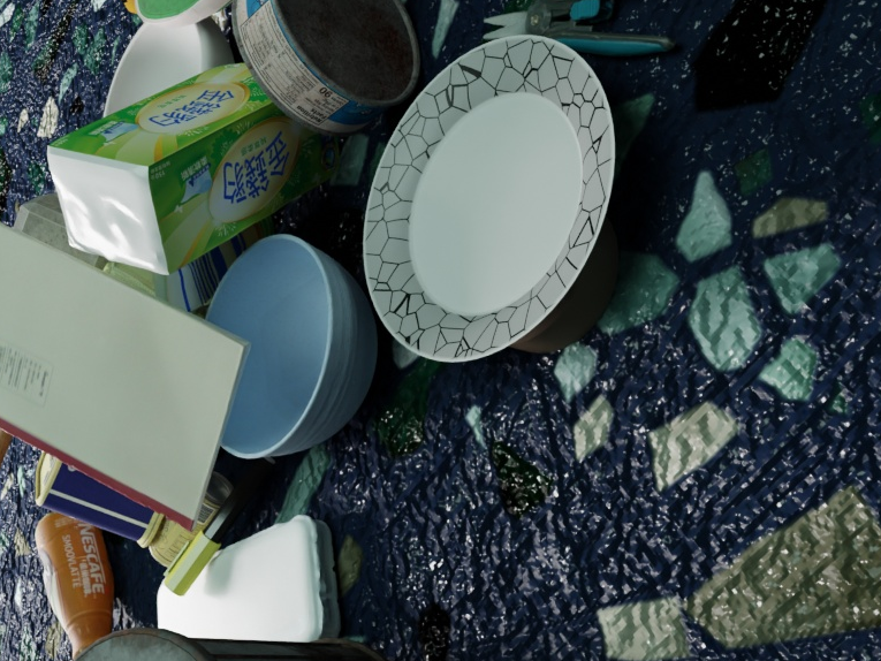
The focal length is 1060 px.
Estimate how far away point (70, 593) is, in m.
0.895
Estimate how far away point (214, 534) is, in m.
0.780
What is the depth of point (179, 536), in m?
0.810
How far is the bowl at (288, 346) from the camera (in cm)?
72.2
